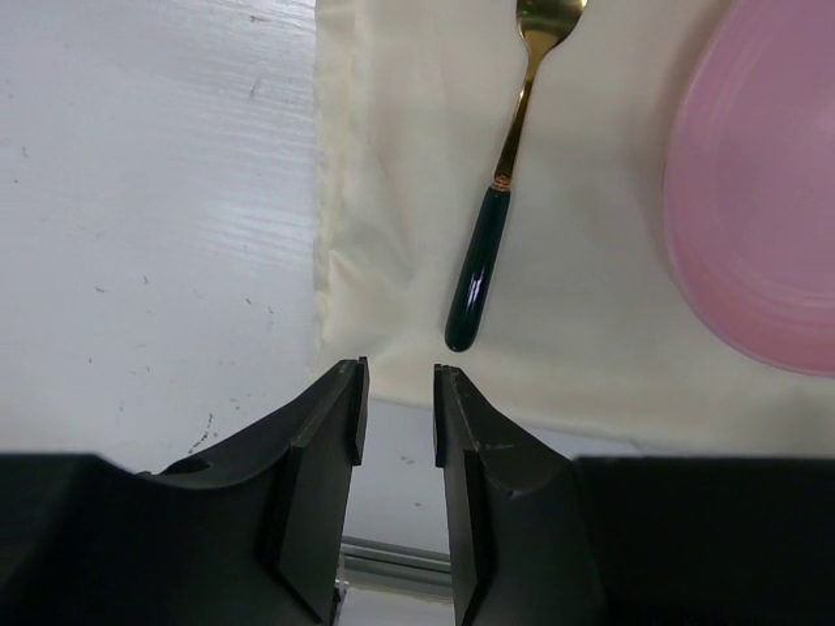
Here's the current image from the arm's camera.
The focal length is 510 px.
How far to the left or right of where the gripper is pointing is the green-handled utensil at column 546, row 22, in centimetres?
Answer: 5.1 centimetres right.
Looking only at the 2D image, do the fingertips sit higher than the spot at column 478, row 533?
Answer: Yes.
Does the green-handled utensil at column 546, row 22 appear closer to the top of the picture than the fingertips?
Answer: Yes.
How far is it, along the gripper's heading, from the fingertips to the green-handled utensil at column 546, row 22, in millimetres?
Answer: 117 millimetres.
